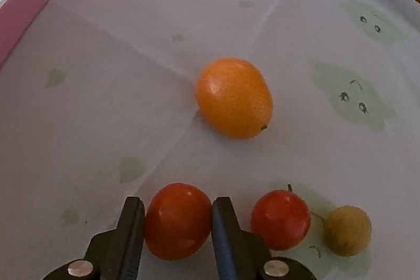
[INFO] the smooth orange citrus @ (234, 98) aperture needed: 3.4 cm
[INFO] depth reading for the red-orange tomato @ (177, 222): 11.4 cm
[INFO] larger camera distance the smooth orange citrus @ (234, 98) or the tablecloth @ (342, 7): the tablecloth
